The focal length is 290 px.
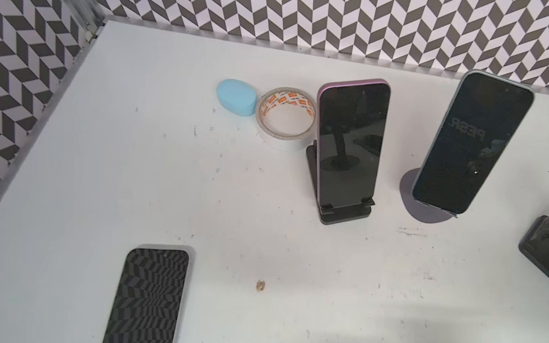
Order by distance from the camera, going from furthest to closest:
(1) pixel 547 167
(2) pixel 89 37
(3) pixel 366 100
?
(2) pixel 89 37 > (1) pixel 547 167 > (3) pixel 366 100

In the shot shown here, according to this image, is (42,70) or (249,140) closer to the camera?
(249,140)

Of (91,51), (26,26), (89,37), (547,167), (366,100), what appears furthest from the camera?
(89,37)

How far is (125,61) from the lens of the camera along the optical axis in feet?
1.758

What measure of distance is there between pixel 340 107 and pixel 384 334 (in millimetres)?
243

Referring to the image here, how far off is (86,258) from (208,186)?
156mm

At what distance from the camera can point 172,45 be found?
553 millimetres

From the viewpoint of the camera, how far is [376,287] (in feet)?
1.079

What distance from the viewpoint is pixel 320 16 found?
50.9 cm

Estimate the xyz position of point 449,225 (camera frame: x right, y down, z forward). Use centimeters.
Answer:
(24.3, 6.9, 36.0)

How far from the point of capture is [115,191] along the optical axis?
1.378 ft

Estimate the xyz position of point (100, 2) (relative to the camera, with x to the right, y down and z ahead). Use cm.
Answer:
(-28.7, -26.6, 60.3)

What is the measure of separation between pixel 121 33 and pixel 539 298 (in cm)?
73.6

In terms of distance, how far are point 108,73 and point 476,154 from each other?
0.536m

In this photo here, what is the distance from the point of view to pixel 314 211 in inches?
15.15

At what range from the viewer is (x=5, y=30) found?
18.83 inches

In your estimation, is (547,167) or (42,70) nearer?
(547,167)

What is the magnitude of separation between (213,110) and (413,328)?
398 millimetres

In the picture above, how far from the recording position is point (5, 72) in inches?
19.04

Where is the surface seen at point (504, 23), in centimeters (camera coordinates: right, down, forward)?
(36.5, -22.2, 42.6)

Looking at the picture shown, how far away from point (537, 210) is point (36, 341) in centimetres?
64.2

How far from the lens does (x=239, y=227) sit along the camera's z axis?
1.251 feet
